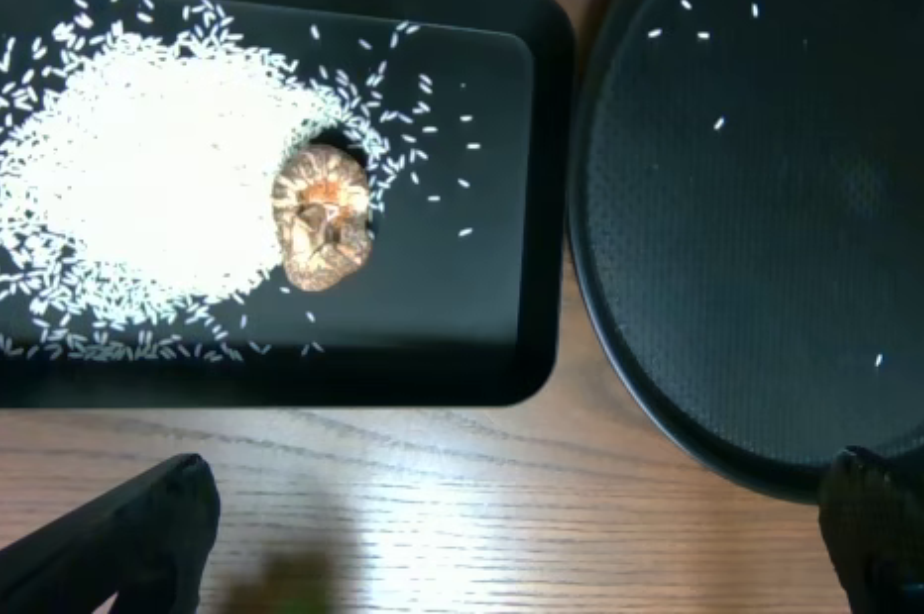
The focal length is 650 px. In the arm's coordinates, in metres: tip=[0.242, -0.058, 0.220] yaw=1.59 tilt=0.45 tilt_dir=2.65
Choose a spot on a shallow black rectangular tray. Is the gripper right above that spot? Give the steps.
Shallow black rectangular tray: pixel (439, 323)
Going straight down, the gripper lands at: (412, 293)
Offset right in the picture ≈ 0.014 m
Offset up in the picture ≈ -0.016 m
Picture right, in the arm's axes = (cos(yaw), sin(yaw)) = (cos(1.59), sin(1.59)) = (-0.019, 1.000)
Picture up, in the arm's axes = (-sin(yaw), cos(yaw)) = (-1.000, -0.019)
Move = offset right × picture right + offset up × picture up = 0.014 × (-0.019, 1.000) + (-0.016) × (-1.000, -0.019) = (0.016, 0.014) m
Goal = tip + move = (0.242, -0.058) + (0.016, 0.014) = (0.258, -0.044) m
Distance to move = √(0.016² + 0.014²) = 0.021 m
Lined up (within 0.02 m)? 0.021 ≥ 0.02, so no
